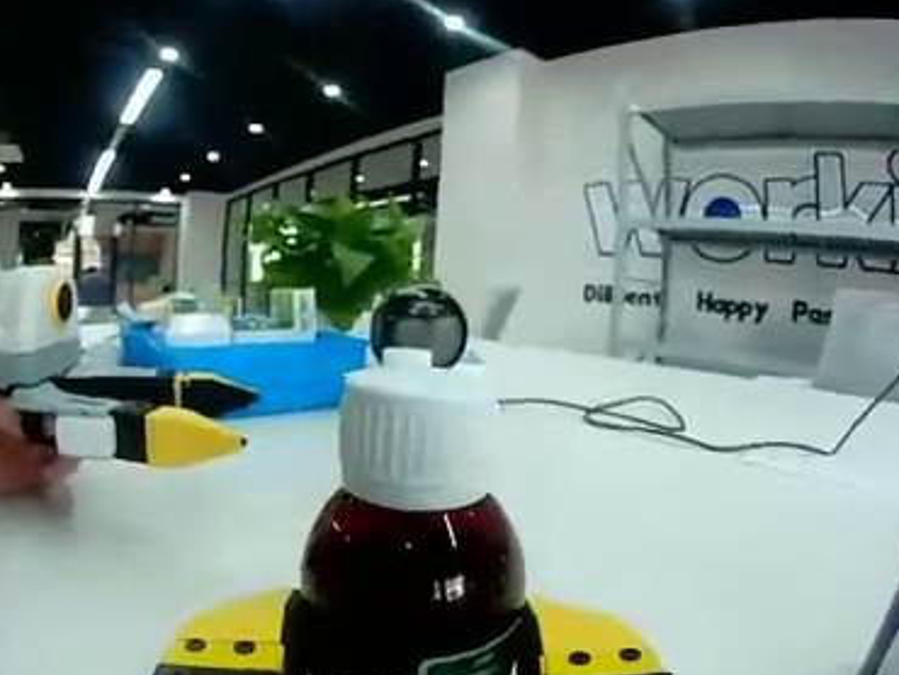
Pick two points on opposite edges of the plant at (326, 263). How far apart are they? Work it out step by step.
Physical size ≈ 24.9 cm
Edge pixels: (263, 263), (411, 263)
Size in pixels = 411 - 263 = 148 px
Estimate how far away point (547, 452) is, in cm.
43.9
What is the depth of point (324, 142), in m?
5.137
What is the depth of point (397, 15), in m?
2.934
